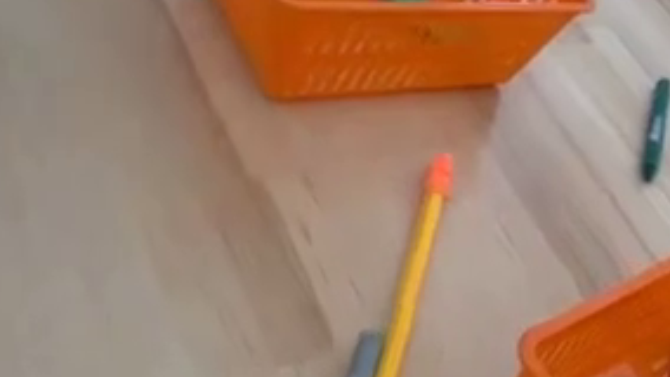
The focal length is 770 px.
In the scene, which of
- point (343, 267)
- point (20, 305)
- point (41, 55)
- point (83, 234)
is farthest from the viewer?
point (41, 55)

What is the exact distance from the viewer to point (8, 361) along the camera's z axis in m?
0.222

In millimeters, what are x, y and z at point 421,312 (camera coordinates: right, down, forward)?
(31, 44, 271)

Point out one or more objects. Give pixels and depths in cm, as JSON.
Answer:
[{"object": "orange-tipped yellow pencil", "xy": [411, 276], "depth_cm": 27.5}]

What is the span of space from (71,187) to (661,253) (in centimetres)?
24.3

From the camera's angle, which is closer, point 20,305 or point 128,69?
point 20,305

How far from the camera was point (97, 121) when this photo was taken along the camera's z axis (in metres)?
0.287

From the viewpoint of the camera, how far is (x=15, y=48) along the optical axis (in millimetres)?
299

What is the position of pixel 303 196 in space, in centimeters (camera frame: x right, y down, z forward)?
(-1.1, 0.4, 29.1)

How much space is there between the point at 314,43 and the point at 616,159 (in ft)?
0.549

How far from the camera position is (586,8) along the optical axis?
1.085 feet

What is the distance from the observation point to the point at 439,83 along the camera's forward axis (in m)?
0.348

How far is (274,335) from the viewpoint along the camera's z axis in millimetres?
250

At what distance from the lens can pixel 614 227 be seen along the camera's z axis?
33.3 centimetres

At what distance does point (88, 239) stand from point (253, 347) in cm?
6.2

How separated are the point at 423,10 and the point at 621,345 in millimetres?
145

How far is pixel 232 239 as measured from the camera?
0.885 feet

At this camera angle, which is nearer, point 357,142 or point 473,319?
point 473,319
